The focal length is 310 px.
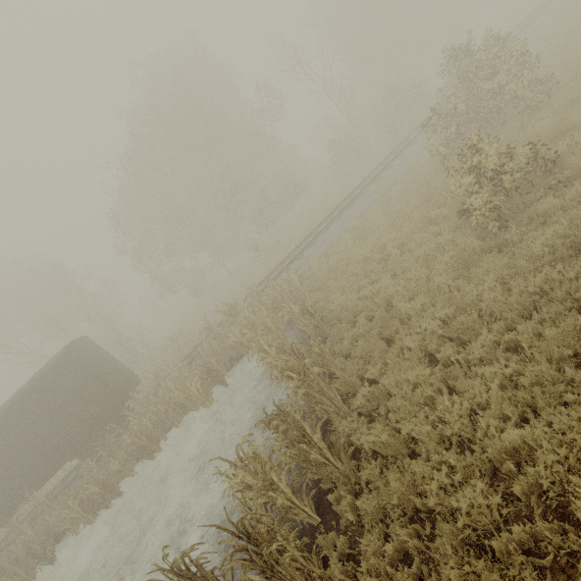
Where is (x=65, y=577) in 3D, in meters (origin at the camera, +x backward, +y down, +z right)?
(-11.37, 10.38, -8.15)

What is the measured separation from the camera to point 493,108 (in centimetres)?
1218

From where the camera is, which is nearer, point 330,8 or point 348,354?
point 348,354

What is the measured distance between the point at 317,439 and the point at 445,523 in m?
2.07

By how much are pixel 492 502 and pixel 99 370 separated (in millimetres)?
16783

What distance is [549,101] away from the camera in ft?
35.0

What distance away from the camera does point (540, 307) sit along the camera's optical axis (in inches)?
224

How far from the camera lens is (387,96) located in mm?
21736

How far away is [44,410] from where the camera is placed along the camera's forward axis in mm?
14315

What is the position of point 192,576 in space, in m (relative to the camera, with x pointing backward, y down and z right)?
(-5.31, 4.82, -1.65)

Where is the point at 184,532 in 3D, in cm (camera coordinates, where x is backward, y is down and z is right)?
(-831, 639, -279)

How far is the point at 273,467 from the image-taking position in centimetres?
689

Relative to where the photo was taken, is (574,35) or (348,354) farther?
(574,35)

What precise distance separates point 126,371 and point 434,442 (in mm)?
17485

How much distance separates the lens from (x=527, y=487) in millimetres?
3767

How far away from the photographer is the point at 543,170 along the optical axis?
741 centimetres

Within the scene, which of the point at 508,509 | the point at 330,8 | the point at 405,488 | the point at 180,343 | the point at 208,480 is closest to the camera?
the point at 508,509

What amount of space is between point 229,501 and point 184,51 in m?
34.4

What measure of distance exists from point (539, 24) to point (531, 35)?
234cm

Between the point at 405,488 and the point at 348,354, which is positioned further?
the point at 348,354

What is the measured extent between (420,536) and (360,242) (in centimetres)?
1044

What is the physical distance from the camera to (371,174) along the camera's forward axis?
63.9 ft

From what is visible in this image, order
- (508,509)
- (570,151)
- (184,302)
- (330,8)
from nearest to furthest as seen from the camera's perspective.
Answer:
(508,509)
(570,151)
(330,8)
(184,302)
